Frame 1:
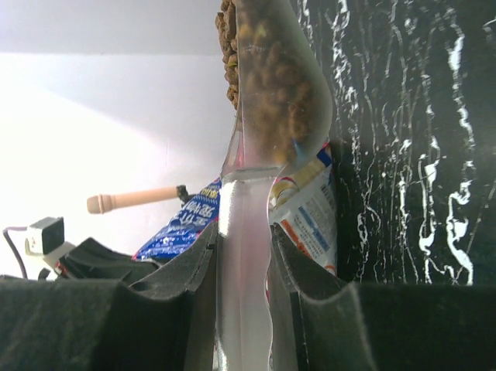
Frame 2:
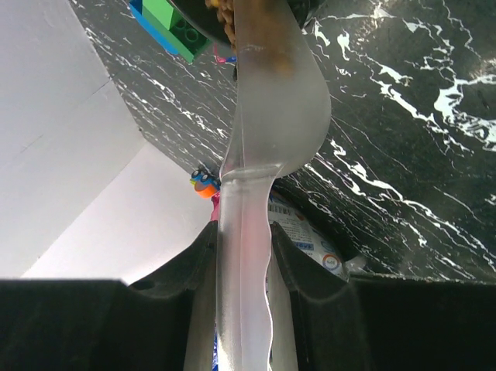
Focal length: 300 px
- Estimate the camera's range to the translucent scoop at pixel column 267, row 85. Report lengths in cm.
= 11.6
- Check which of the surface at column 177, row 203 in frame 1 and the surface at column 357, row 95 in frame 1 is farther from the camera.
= surface at column 177, row 203 in frame 1
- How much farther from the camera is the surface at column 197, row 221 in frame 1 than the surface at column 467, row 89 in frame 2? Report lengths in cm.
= 25.3
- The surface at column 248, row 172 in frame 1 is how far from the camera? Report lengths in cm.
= 12.0
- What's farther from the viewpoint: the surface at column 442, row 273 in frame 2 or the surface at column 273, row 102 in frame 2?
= surface at column 442, row 273 in frame 2
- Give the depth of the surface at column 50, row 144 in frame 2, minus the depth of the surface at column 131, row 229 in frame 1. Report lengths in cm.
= -27.5
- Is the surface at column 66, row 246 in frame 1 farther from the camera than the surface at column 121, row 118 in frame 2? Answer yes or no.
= No.
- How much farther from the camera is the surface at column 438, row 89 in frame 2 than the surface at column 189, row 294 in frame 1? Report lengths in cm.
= 12.8
